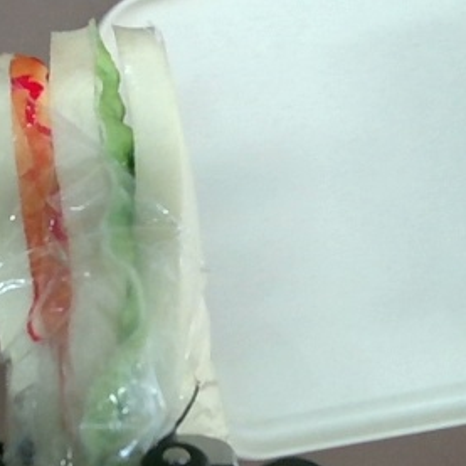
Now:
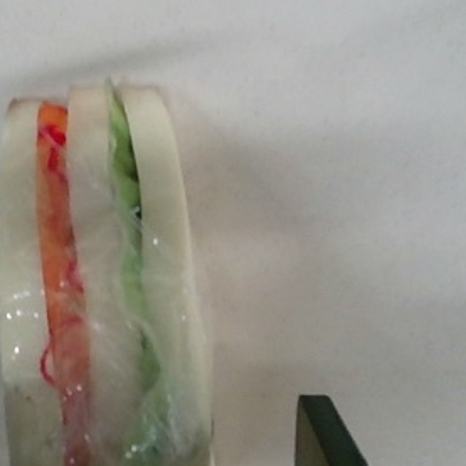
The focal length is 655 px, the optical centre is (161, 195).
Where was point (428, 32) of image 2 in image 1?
out of view
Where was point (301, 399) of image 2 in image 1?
on the gripper
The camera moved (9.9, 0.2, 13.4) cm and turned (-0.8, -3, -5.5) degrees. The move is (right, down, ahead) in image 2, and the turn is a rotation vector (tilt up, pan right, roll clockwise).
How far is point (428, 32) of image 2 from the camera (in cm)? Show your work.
Same point in image 1: out of view, so can't triangulate
Depth by eye ≈ 17.4 cm
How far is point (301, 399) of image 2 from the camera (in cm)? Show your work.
Same point in image 1: it moves with the camera, so can't triangulate
Depth by eye ≈ 14.1 cm
